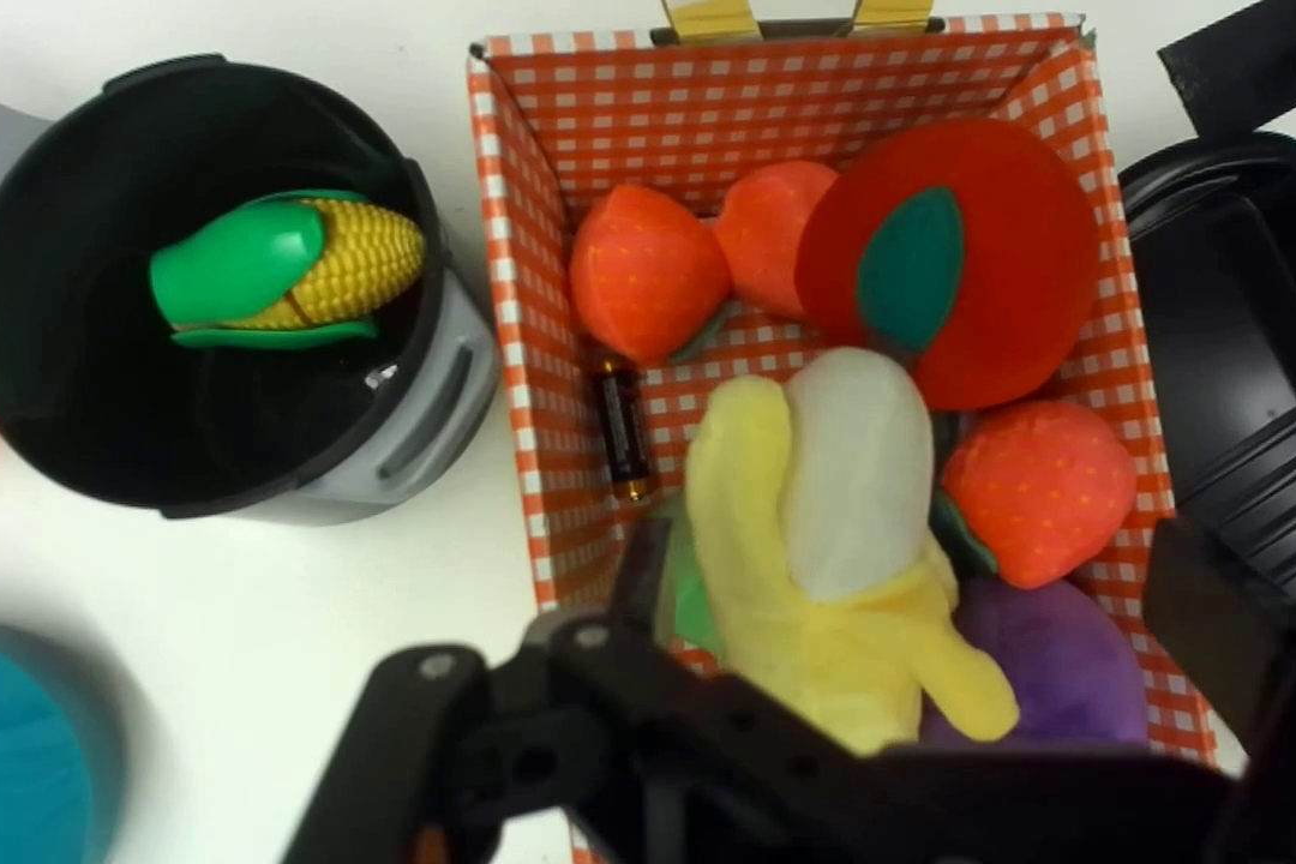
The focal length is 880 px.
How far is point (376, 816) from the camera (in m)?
0.084
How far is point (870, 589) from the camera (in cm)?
20.0
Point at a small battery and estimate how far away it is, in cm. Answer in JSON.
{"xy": [613, 376], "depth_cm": 29.8}
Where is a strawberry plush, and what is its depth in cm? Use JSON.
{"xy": [1039, 481], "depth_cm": 23.5}
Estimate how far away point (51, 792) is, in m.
0.265
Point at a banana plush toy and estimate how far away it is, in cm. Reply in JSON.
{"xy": [832, 586], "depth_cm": 19.7}
